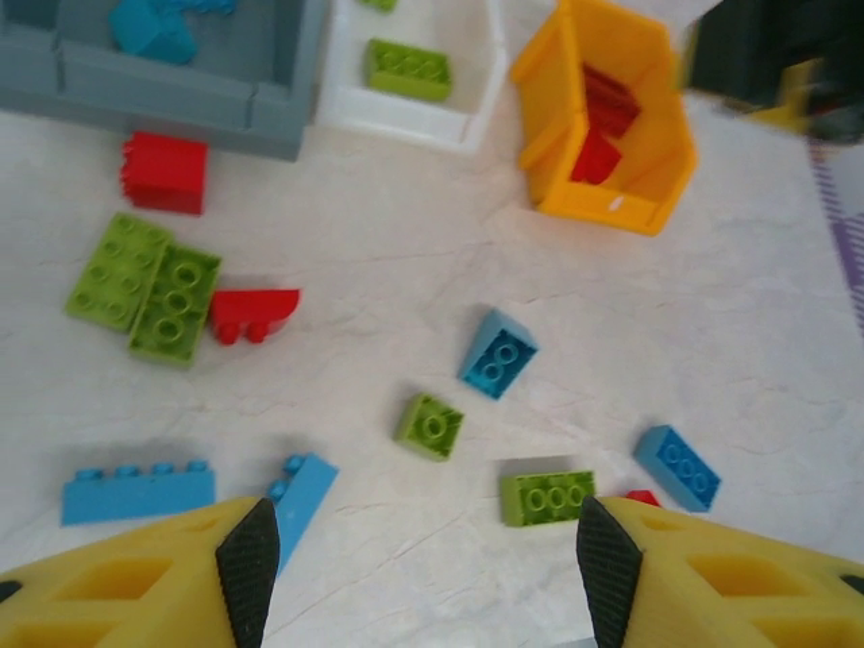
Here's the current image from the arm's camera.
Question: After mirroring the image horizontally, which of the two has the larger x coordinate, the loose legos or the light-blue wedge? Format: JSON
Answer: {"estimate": "the light-blue wedge"}

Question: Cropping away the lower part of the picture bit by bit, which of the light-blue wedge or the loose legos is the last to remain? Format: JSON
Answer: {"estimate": "the loose legos"}

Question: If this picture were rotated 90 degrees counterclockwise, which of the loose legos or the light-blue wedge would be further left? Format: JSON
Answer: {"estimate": "the loose legos"}

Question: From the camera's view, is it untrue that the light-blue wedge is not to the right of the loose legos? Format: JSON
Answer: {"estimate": "no"}

